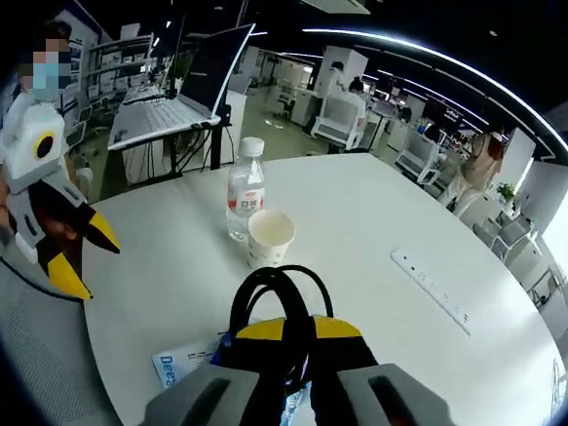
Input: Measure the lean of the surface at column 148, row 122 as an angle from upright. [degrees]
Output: 87 deg
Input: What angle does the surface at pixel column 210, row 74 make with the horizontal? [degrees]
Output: 75 deg
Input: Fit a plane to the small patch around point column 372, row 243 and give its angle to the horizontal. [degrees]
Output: 0 deg
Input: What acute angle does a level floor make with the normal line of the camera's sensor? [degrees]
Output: 38 deg
